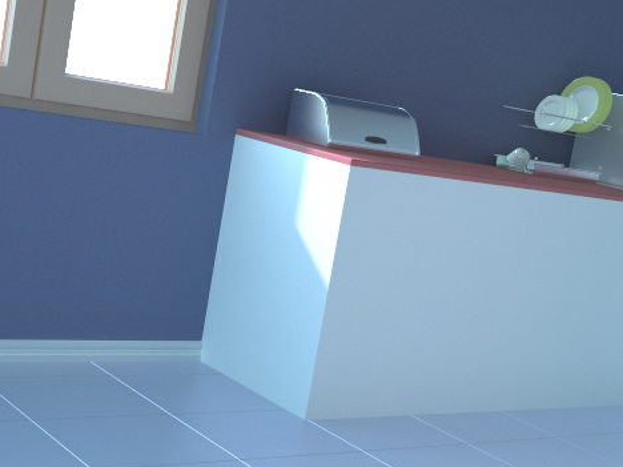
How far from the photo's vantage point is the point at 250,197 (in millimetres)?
3633

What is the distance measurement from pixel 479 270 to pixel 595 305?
23.2 inches

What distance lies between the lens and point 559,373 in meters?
3.94

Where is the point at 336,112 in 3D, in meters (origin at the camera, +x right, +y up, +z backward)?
(0.08, 0.36, -3.58)

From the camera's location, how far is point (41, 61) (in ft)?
11.1

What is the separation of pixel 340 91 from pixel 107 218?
0.90 metres

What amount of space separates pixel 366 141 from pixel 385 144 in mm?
75

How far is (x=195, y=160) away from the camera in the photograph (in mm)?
3662

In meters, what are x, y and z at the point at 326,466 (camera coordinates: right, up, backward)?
(0.04, -0.59, -2.97)

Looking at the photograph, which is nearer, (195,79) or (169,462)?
(169,462)

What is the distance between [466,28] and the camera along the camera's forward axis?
4175 mm

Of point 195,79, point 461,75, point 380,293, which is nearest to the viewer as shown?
point 380,293

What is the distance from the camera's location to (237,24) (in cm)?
365

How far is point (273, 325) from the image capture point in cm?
349

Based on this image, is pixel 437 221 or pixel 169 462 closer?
pixel 169 462

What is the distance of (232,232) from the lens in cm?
370

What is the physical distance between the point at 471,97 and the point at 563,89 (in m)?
0.48

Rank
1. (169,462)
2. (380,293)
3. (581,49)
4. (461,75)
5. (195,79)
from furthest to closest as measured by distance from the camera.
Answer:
(581,49) → (461,75) → (195,79) → (380,293) → (169,462)

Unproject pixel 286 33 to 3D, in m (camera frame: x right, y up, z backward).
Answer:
(-0.07, 0.63, -3.76)

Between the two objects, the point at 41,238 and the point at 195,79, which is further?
the point at 195,79

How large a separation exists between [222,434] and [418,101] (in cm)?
155

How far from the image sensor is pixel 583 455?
11.3 ft

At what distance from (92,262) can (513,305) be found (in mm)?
1308
